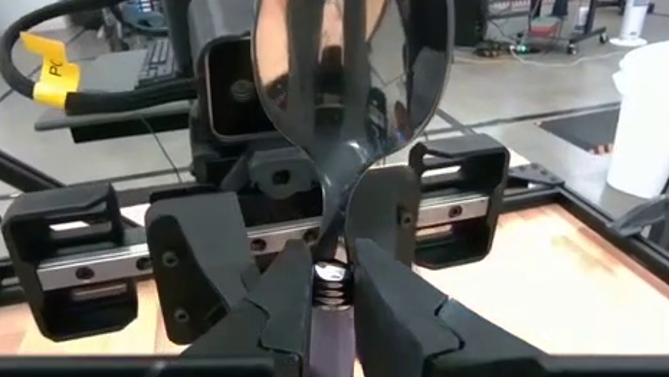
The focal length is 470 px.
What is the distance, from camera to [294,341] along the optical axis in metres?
0.062

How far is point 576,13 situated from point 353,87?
5.683 metres

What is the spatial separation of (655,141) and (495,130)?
1014mm

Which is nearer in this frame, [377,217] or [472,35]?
[377,217]

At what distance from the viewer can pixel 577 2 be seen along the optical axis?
495.8cm

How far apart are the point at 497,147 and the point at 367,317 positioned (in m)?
0.127

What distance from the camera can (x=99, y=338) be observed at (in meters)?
0.457

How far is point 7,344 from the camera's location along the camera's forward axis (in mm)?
449

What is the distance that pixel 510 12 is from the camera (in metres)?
5.029

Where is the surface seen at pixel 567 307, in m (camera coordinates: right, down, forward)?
(0.231, 0.118, 0.489)

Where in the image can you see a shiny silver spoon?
(350, 52)

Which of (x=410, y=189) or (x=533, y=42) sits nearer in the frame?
(x=410, y=189)

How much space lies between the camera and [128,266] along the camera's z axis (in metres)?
0.167

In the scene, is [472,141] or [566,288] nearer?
[472,141]

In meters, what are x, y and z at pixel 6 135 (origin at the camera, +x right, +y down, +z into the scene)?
(-2.418, -0.386, 3.209)

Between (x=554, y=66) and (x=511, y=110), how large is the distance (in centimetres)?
121.6

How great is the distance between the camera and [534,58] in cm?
446.8

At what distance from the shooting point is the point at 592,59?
431.1cm
